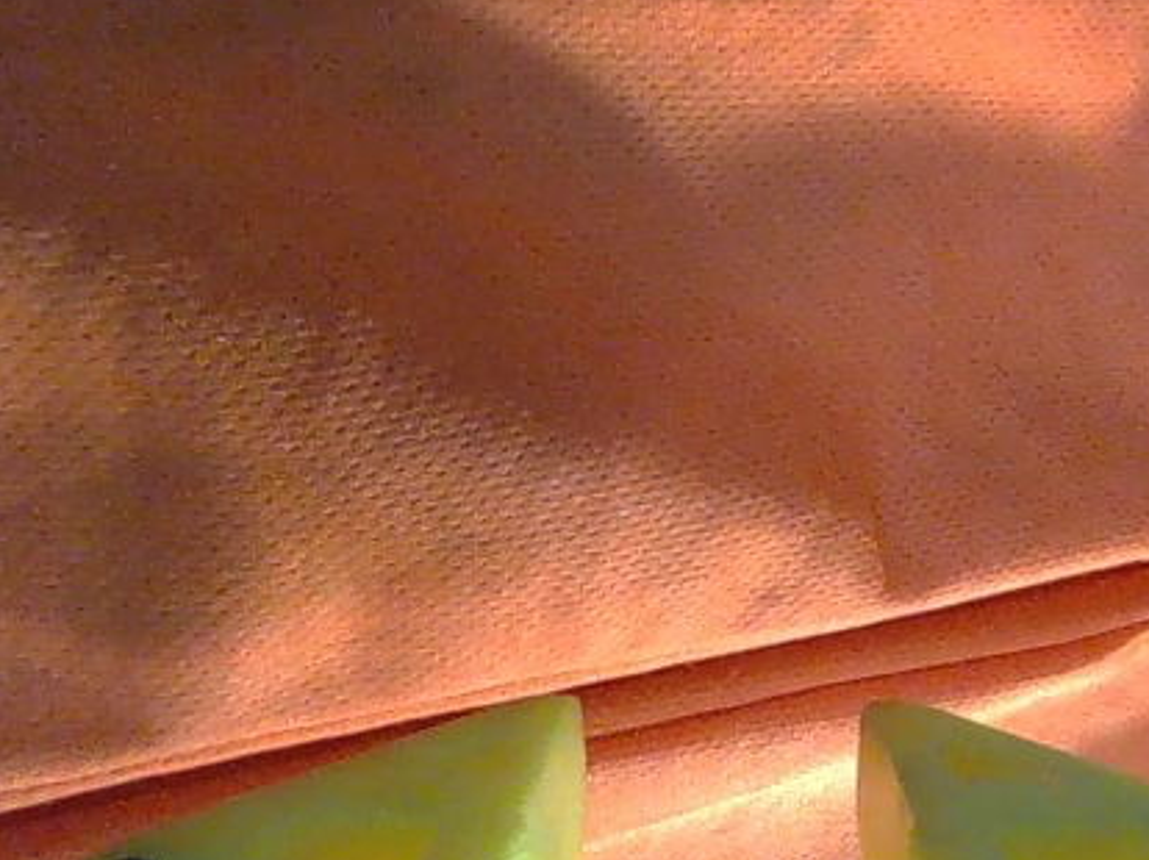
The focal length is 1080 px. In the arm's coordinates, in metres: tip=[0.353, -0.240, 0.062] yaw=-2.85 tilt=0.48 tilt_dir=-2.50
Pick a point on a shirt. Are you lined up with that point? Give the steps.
Shirt: pixel (650, 198)
Where the gripper would land: (591, 584)
Offset right in the image ≈ 0.014 m
Offset up in the image ≈ 0.040 m
Image right, in the arm's axes = (cos(yaw), sin(yaw)) = (cos(-2.85), sin(-2.85)) = (-0.958, -0.287)
Image up, in the arm's axes = (-sin(yaw), cos(yaw)) = (0.287, -0.958)
Move = offset right * image right + offset up * image up = 0.014 * (-0.958, -0.287) + 0.040 * (0.287, -0.958) = (-0.002, -0.042) m
New position = tip + move = (0.353, -0.240) + (-0.002, -0.042) = (0.351, -0.282) m
Length of the move = sqrt((-0.002)^2 + (-0.042)^2) = 0.042 m
Lined up (within 0.02 m)? 0.042 >= 0.02, so no
